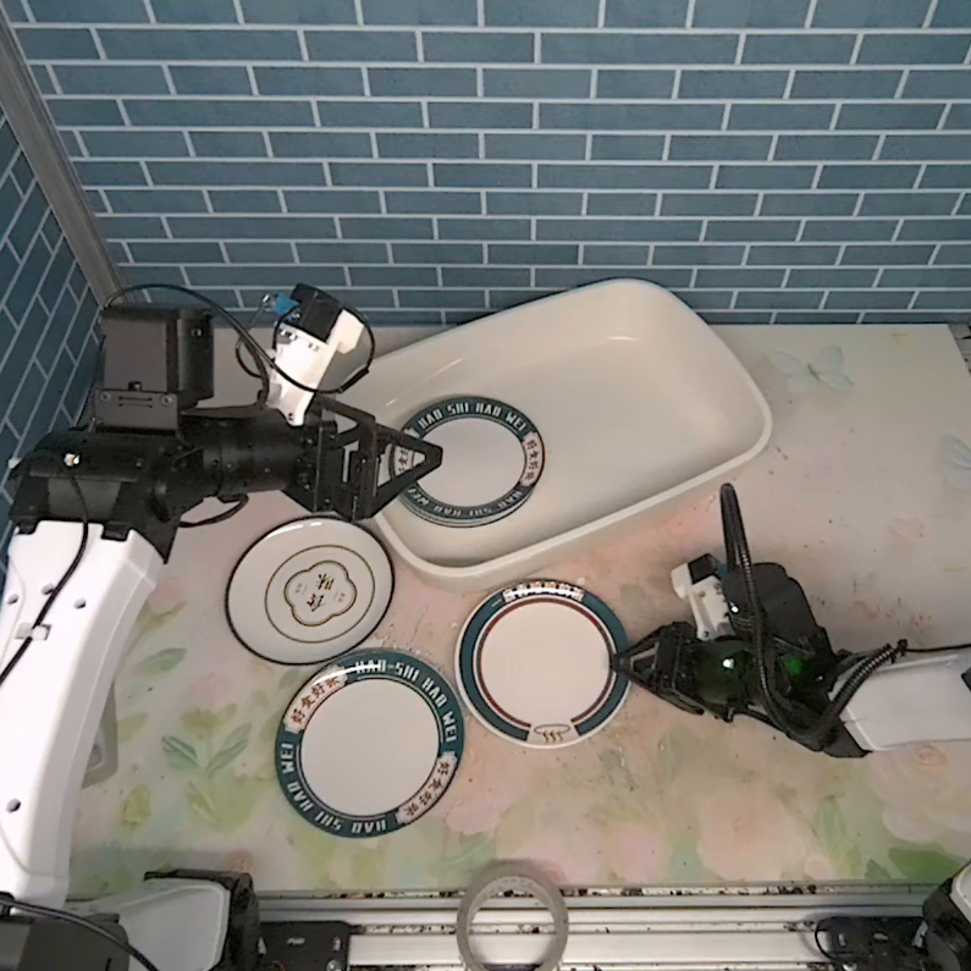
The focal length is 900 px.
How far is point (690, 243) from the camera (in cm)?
116.4
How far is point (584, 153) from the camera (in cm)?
106.5
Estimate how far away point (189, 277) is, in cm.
121.2
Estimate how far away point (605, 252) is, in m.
1.167
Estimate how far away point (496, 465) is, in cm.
105.7
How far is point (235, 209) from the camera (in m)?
1.116
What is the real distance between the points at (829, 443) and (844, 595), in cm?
21.5
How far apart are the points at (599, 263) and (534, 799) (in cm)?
66.1
